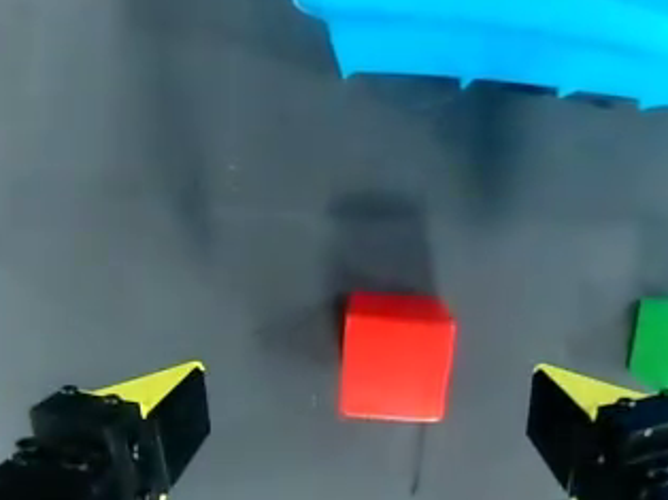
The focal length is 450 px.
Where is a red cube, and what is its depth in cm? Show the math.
Position in the image: (396, 337)
Endpoints: (342, 354), (452, 361)
Size in pixels = sqrt((452 - 342)^2 + (361 - 354)^2) = 110 px
True size ≈ 2.9 cm
Distance from the camera = focal length * true size / size in pixels = 450 * 2.9 / 110 = 11.9 cm
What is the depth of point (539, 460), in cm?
14.1
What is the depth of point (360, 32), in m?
0.097
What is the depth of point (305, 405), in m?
0.139
